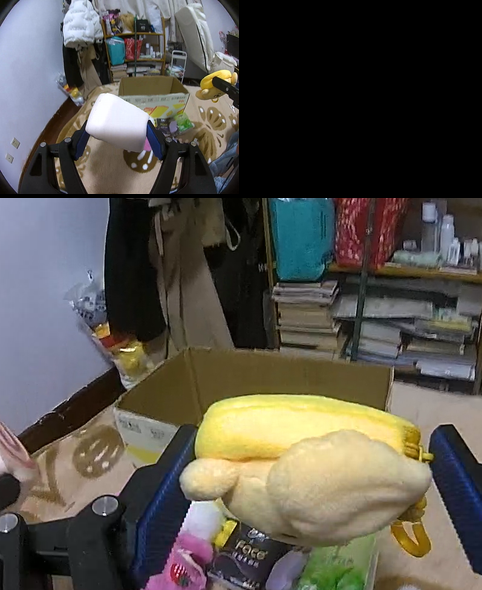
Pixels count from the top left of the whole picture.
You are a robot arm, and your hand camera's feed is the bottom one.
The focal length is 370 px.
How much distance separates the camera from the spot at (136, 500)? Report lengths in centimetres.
8.4 centimeters
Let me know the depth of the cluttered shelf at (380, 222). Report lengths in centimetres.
87.2 centimeters
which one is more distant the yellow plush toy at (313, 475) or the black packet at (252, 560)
the black packet
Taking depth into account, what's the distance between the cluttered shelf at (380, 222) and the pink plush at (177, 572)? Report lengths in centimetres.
94.8 centimeters
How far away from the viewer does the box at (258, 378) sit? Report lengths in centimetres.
42.3 centimeters
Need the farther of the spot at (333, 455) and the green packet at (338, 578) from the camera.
the green packet at (338, 578)
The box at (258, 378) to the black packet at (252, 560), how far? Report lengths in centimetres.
20.3 centimeters
